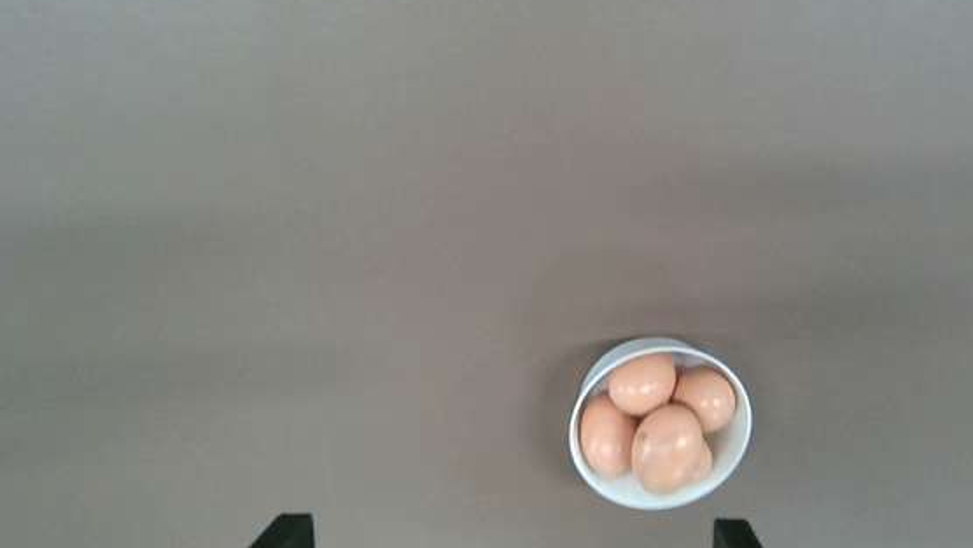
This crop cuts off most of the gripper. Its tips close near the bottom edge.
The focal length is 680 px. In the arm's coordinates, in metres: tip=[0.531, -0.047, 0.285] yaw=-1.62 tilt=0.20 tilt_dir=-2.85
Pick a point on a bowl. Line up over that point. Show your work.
Bowl: pixel (728, 442)
Spot straight below the gripper: (511, 248)
Gap right in the image: about 0.140 m
Gap up in the image: about -0.130 m
Image right, in the arm's axes = (cos(yaw), sin(yaw)) = (cos(-1.62), sin(-1.62)) = (-0.049, -0.999)
Image up, in the arm's axes = (-sin(yaw), cos(yaw)) = (0.999, -0.049)
Move = gap right * image right + gap up * image up = 0.140 * (-0.049, -0.999) + (-0.130) * (0.999, -0.049) = (-0.137, -0.133) m
New position = tip + move = (0.531, -0.047) + (-0.137, -0.133) = (0.394, -0.180) m
Distance to move = sqrt((-0.137)^2 + (-0.133)^2) = 0.191 m
Lined up before the move (within 0.02 m)? 0.191 >= 0.02, so no
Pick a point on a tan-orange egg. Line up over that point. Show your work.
Tan-orange egg: pixel (608, 431)
Spot straight below the gripper: (511, 248)
Gap right in the image: about 0.058 m
Gap up in the image: about -0.112 m
Image right, in the arm's axes = (cos(yaw), sin(yaw)) = (cos(-1.62), sin(-1.62)) = (-0.049, -0.999)
Image up, in the arm's axes = (-sin(yaw), cos(yaw)) = (0.999, -0.049)
Move = gap right * image right + gap up * image up = 0.058 * (-0.049, -0.999) + (-0.112) * (0.999, -0.049) = (-0.115, -0.052) m
New position = tip + move = (0.531, -0.047) + (-0.115, -0.052) = (0.416, -0.099) m
Distance to move = sqrt((-0.115)^2 + (-0.052)^2) = 0.126 m
Lined up before the move (within 0.02 m)? 0.126 >= 0.02, so no
